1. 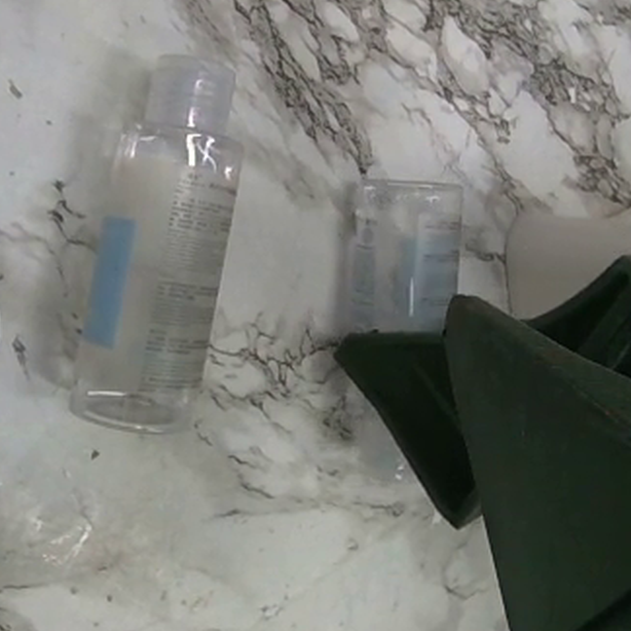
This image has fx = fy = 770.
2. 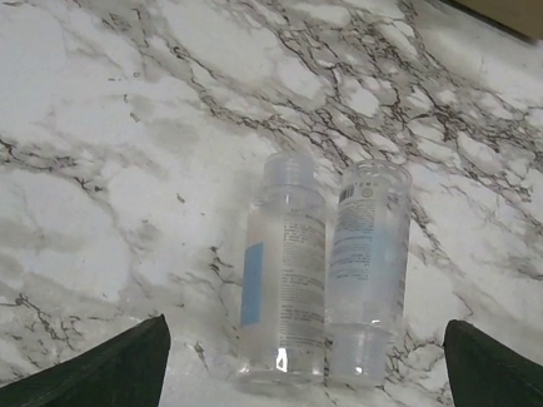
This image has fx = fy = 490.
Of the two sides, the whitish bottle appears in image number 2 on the right.
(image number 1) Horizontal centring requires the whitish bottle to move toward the right.
